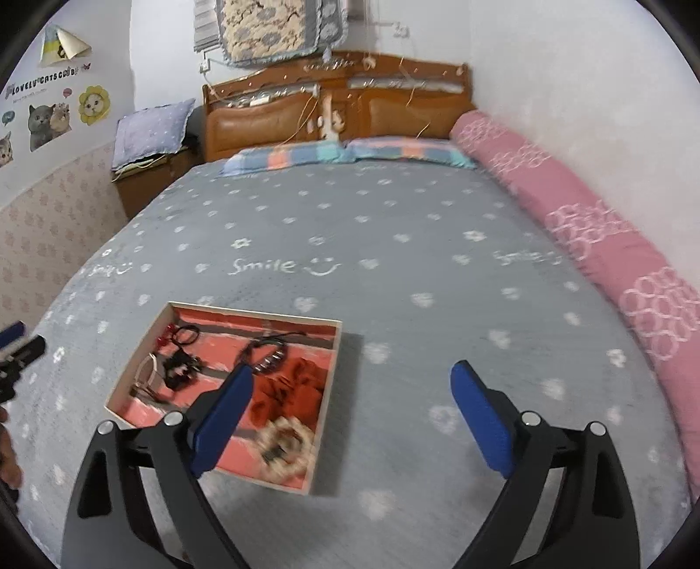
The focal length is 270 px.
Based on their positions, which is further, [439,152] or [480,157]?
[439,152]

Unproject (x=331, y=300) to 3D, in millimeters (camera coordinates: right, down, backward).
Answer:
(-33, 23, -472)

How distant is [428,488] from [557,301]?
44.1cm

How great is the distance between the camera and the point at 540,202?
0.68m

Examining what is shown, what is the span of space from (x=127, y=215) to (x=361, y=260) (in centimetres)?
198.7

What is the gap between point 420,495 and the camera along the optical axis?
0.727 ft

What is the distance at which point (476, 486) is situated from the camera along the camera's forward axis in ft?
0.71

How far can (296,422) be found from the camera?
27.4 cm

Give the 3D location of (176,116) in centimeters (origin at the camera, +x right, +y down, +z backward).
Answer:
(-114.4, -112.4, -122.4)

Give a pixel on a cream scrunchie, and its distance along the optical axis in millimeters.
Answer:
(285,447), 258 millimeters

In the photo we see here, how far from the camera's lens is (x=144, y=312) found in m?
0.45

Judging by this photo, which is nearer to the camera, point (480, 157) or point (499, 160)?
point (499, 160)

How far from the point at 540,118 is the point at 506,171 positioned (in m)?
0.37

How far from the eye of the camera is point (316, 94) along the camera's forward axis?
1.34 m

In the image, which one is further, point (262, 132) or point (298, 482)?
point (262, 132)

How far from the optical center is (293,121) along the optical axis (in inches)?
54.45

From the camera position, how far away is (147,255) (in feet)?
2.06

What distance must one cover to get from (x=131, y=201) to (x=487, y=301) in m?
2.17
